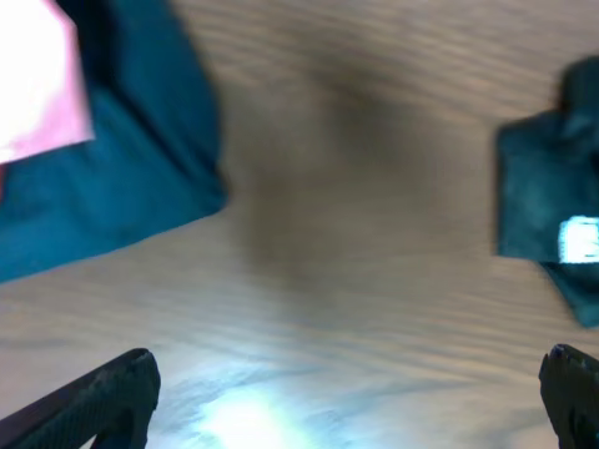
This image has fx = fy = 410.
Query: If the image were rotated 180 degrees, which side would the salmon-pink garment @ (19, 116) be on, right or left?
Result: right
Query: Of two statements, 'the salmon-pink garment @ (19, 116) is left of the centre' and 'the salmon-pink garment @ (19, 116) is right of the centre', which is false, the second or the first?
Result: the second
Query: Is the part of the navy blue garment @ (119, 187) lost if only the right half of the frame is kept?
Result: yes
